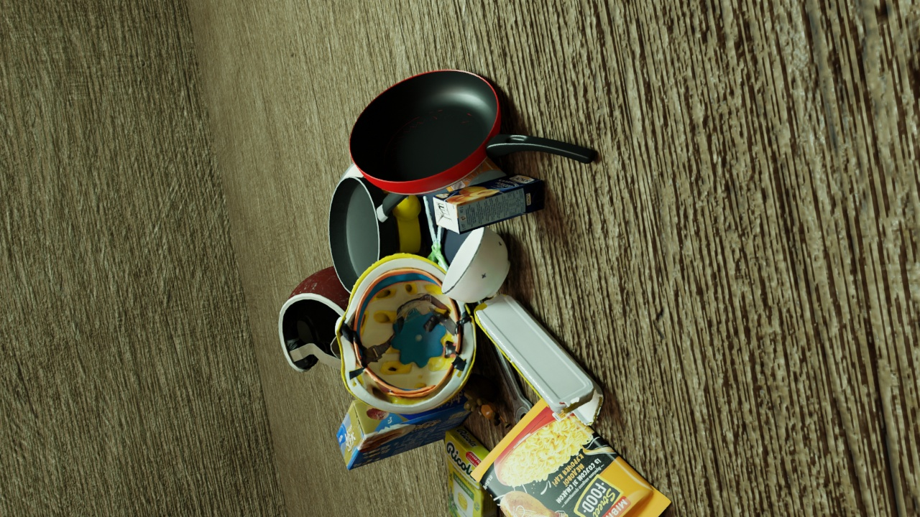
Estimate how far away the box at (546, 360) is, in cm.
86.1
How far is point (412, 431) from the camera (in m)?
1.084
